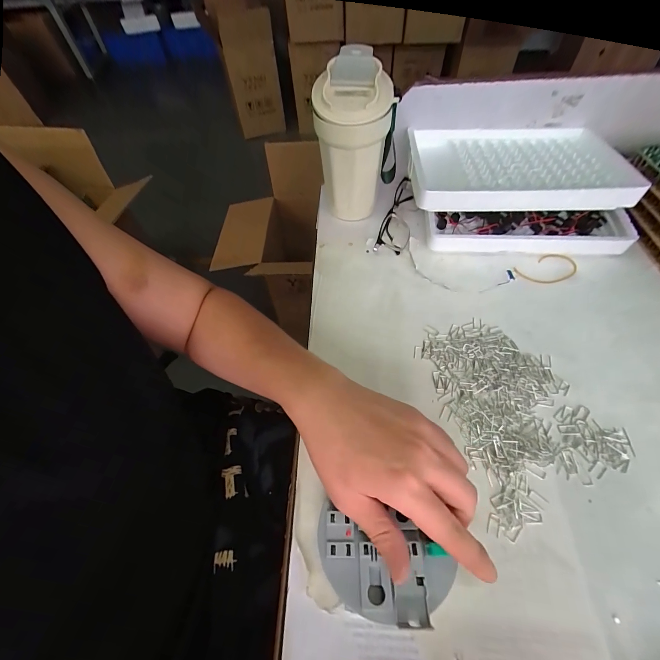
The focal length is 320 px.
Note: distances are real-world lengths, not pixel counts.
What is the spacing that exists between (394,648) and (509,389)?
0.23m

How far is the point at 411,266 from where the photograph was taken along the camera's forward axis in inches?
16.24

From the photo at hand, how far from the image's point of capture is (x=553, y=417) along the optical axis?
29.7cm

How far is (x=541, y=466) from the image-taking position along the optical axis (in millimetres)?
274

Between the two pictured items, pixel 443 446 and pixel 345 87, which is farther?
pixel 345 87

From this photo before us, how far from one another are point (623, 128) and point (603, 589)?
0.53m

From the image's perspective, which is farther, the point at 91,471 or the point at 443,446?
the point at 91,471

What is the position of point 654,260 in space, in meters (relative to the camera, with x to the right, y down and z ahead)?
(0.396, -0.084, 0.391)

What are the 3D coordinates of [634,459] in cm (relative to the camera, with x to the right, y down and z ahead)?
(26.1, 11.1, 27.5)

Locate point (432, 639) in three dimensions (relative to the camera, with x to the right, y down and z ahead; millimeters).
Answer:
(71, 213, 221)

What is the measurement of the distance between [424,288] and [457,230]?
0.10 meters

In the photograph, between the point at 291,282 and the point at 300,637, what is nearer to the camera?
the point at 300,637

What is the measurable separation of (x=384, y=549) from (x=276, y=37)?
1.94 metres

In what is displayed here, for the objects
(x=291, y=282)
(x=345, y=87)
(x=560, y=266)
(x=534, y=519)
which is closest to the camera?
(x=534, y=519)

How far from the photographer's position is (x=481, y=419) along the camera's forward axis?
11.81 inches

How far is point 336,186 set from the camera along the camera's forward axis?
42.0 centimetres

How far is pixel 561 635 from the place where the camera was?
218mm

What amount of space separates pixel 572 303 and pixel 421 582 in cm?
33.1

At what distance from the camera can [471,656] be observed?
215mm

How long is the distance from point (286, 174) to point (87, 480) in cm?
82.9

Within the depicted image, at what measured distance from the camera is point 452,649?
0.714 ft

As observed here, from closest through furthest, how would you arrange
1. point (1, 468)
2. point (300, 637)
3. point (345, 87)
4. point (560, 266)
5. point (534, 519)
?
point (300, 637) < point (534, 519) < point (1, 468) < point (345, 87) < point (560, 266)

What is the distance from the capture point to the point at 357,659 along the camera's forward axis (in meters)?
0.22
